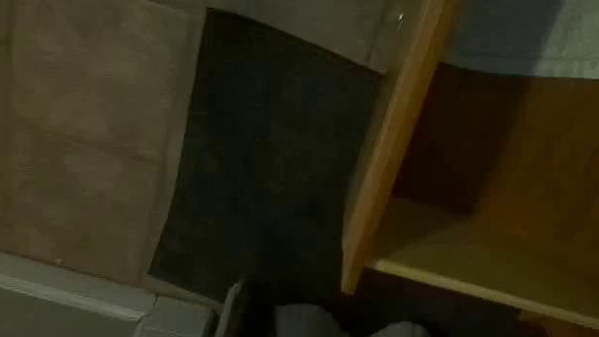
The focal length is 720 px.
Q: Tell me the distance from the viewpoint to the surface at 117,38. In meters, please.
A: 1.40 metres
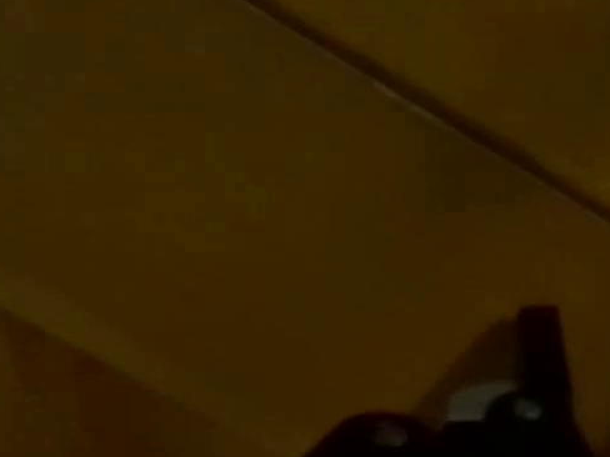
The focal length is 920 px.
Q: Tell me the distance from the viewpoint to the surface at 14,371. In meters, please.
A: 0.20 metres
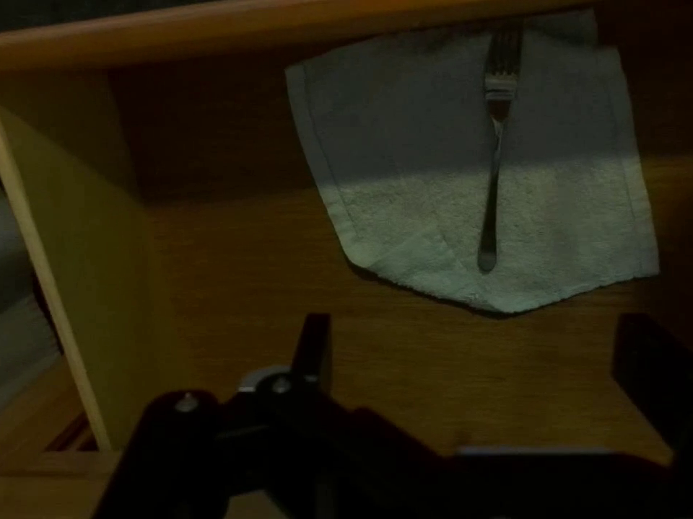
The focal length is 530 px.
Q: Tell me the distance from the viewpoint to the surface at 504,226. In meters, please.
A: 0.40 metres
